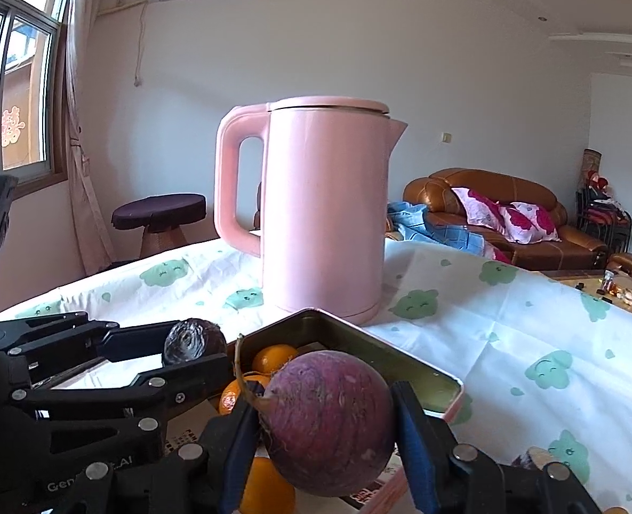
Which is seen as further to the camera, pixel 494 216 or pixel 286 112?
pixel 494 216

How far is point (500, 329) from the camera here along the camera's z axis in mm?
313

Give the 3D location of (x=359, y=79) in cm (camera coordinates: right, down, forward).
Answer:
(32.5, -141.9, 231.5)

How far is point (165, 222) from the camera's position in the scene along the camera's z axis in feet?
5.809

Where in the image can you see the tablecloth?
(561,342)

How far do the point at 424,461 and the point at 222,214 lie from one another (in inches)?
13.06

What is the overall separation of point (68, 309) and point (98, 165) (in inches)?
88.21

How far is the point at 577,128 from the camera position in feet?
9.818

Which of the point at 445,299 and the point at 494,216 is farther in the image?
the point at 494,216

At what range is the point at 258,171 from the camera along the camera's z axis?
235.8 centimetres

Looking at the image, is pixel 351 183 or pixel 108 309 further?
pixel 108 309

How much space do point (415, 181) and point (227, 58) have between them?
1792 mm

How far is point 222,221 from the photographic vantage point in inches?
14.10

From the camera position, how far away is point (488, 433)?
0.194m

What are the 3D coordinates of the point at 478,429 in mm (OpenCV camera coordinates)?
(123, 126, 198)

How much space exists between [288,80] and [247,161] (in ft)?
2.287

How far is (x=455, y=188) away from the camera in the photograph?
8.024 ft

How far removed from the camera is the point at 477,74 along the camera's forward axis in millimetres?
2514

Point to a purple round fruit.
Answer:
(329, 425)
